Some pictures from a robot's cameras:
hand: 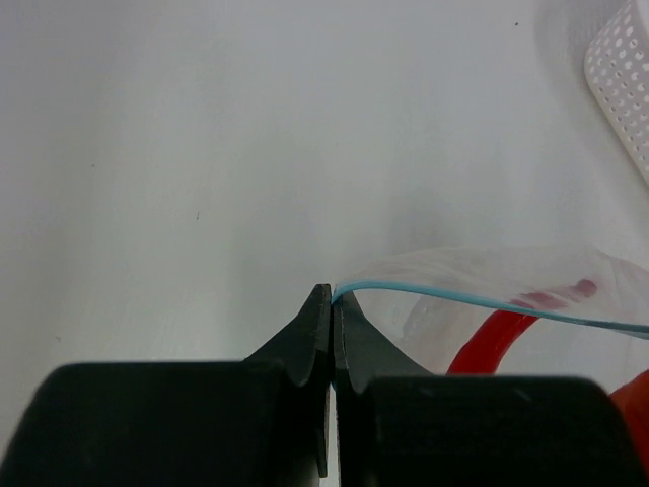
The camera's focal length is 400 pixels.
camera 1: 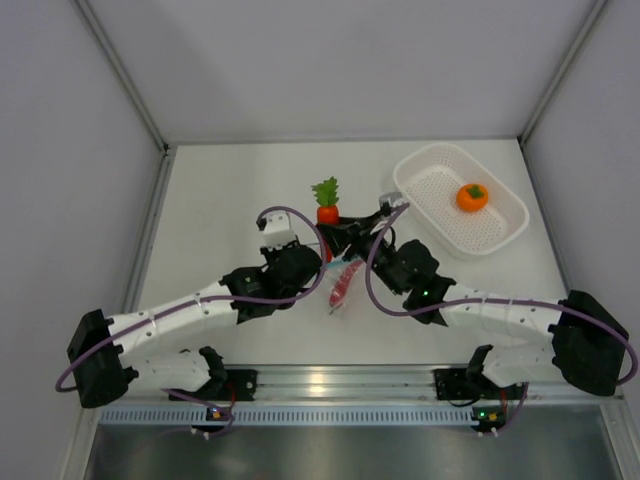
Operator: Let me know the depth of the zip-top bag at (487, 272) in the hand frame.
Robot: The depth is 0.334 metres.
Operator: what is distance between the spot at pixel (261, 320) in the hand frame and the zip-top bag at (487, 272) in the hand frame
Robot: It comes to 0.191 metres.
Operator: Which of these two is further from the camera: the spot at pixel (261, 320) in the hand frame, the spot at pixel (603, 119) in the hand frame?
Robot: The spot at pixel (603, 119) in the hand frame, it's more distant.
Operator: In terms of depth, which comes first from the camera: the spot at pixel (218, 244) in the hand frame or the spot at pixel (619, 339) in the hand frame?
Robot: It's the spot at pixel (218, 244) in the hand frame.
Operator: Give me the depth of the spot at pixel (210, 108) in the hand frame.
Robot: 0.321 metres, roughly.
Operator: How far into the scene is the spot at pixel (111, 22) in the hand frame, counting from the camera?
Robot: Close to 0.319 metres.
